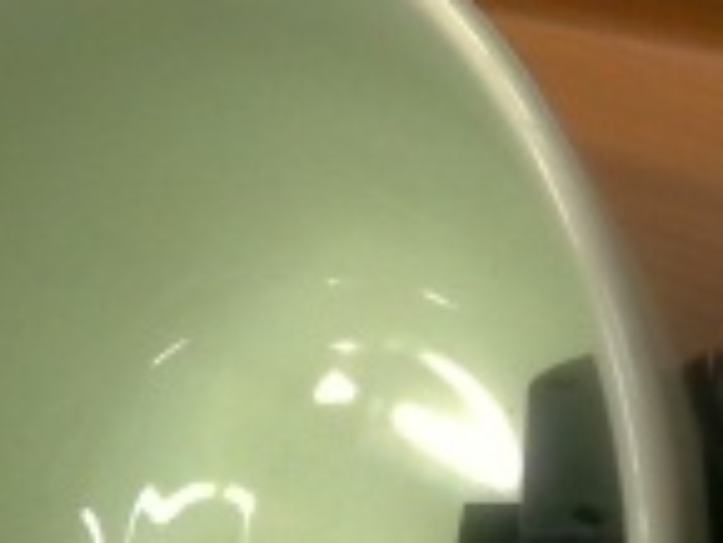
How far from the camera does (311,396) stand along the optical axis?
17.8 cm

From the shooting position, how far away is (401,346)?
171 mm

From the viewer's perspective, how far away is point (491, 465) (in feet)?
0.524

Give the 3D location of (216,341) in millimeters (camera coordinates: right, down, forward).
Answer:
(-23, 12, 186)

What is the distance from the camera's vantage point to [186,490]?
18.5cm

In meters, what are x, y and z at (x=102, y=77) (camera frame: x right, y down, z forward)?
(-0.035, -0.027, 0.166)

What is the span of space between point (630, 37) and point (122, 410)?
0.116 metres

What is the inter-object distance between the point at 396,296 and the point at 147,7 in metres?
0.054

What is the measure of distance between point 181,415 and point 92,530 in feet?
0.082

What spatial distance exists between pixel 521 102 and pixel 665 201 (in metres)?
0.112

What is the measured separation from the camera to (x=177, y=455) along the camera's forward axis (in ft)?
0.613

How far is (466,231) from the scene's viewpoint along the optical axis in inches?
6.05

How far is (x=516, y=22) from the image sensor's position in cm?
22.9

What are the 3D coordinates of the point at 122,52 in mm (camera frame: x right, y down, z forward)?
(-31, -29, 160)

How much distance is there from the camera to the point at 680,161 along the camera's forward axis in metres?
0.191

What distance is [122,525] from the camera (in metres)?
0.188

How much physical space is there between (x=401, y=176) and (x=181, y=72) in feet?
0.109
